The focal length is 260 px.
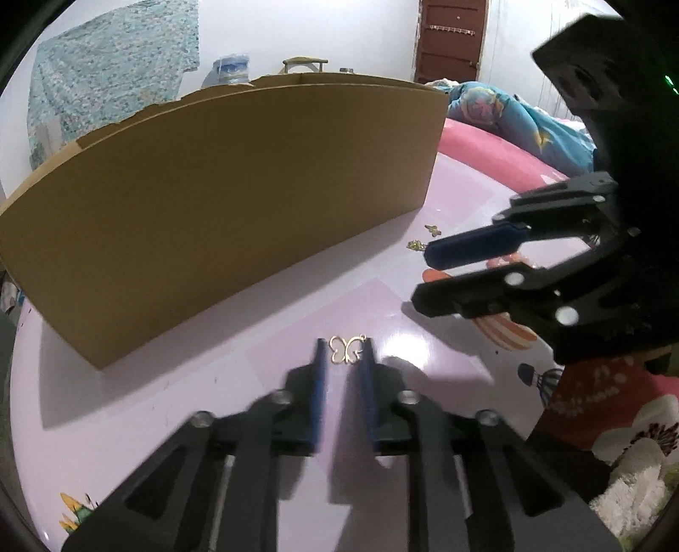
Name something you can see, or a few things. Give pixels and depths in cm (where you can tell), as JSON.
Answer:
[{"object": "pink bed", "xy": [488, 149], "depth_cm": 30.2}, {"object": "gold butterfly pendant", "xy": [347, 349], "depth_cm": 13.3}, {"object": "flowered cloth", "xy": [625, 443]}, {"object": "table", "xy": [170, 382], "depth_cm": 11.0}]

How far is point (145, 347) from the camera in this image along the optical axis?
0.396 ft

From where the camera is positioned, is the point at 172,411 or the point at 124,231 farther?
the point at 172,411

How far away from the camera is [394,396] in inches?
3.25

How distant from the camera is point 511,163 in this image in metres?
0.279

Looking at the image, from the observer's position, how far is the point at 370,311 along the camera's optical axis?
0.494 feet

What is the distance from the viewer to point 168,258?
0.341ft

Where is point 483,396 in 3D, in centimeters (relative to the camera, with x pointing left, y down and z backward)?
(-7.6, 5.8, -11.6)

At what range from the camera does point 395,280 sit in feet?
0.552

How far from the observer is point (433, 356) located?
0.433 ft

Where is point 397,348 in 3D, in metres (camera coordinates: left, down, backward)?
(-0.031, 0.033, -0.135)

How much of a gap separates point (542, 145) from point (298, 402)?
652 mm

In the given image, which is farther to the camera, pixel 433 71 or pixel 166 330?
pixel 433 71

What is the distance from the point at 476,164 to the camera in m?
0.293

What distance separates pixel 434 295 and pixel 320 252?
90 millimetres

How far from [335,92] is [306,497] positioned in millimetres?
181

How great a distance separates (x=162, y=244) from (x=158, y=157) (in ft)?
0.134

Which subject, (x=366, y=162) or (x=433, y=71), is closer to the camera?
(x=366, y=162)
